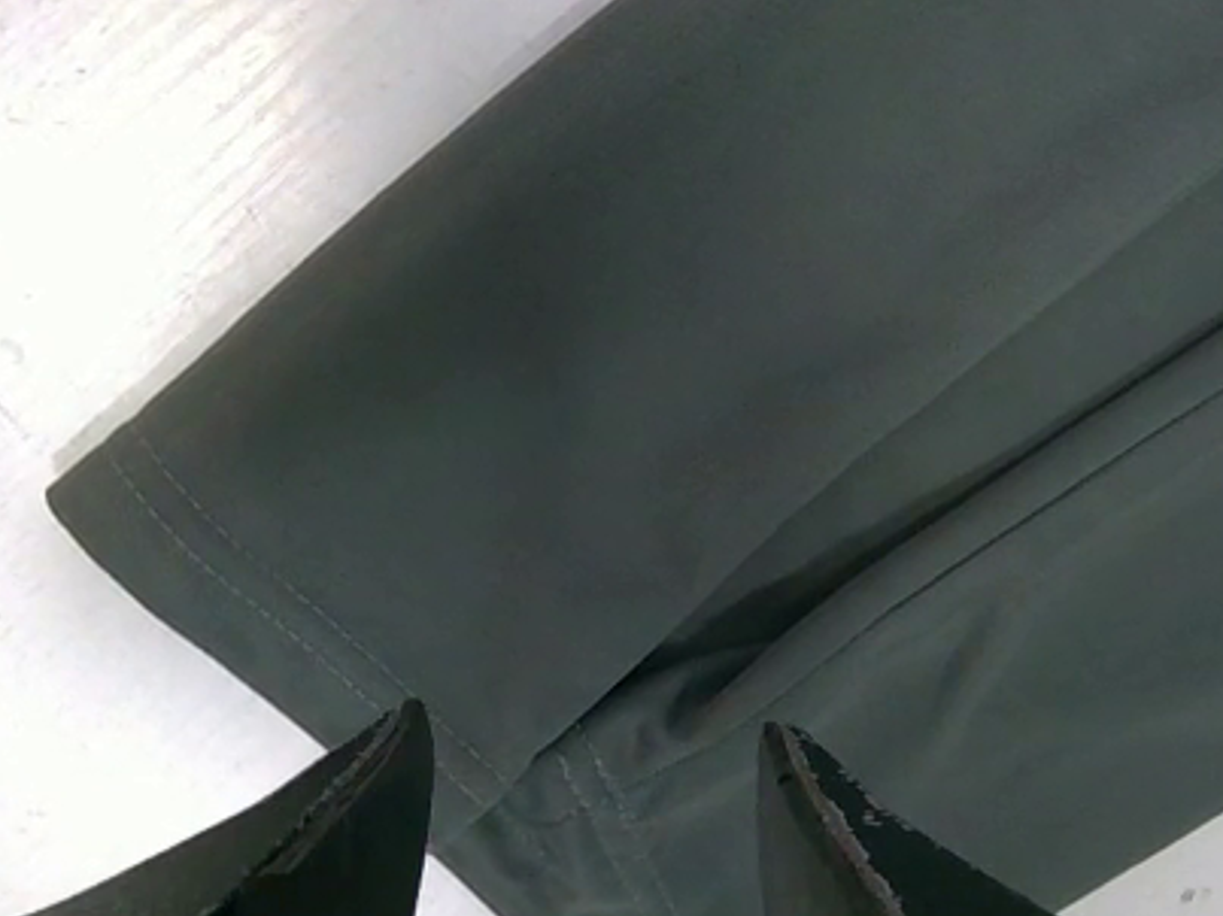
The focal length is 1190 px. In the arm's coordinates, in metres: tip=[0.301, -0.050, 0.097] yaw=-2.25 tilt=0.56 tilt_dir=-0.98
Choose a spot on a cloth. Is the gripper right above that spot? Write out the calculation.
Cloth: pixel (1002, 341)
Going straight down, the gripper lands at: (532, 554)
Gap right in the picture ≈ 0.094 m
Gap up in the picture ≈ 0.038 m
Picture right, in the arm's axes = (cos(yaw), sin(yaw)) = (cos(-2.25), sin(-2.25)) = (-0.628, -0.778)
Picture up, in the arm's axes = (-sin(yaw), cos(yaw)) = (0.778, -0.628)
Move = gap right · picture right + gap up · picture up = 0.094 · (-0.628, -0.778) + 0.038 · (0.778, -0.628) = (-0.029, -0.097) m
Target = tip + move = (0.301, -0.050) + (-0.029, -0.097) = (0.272, -0.147) m
Length of the move = √((-0.029)² + (-0.097)²) = 0.101 m
Lined up (within 0.02 m)? 0.101 ≥ 0.02, so no
